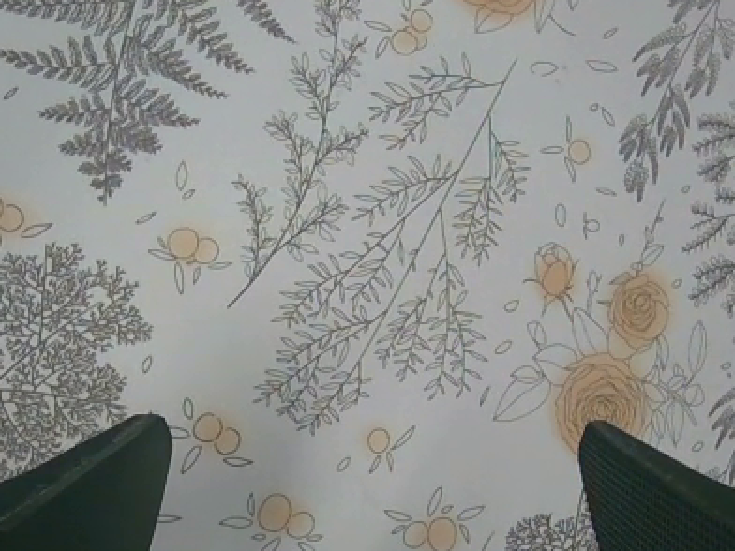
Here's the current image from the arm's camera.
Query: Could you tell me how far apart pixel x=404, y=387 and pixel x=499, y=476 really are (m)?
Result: about 0.050 m
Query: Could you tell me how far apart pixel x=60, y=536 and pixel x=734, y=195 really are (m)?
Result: about 0.285 m
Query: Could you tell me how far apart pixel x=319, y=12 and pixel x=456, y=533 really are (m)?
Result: about 0.189 m
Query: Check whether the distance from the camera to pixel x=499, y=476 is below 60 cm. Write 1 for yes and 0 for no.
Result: 1
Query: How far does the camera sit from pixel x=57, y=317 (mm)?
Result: about 231 mm
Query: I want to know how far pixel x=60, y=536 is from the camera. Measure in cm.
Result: about 9.9 cm
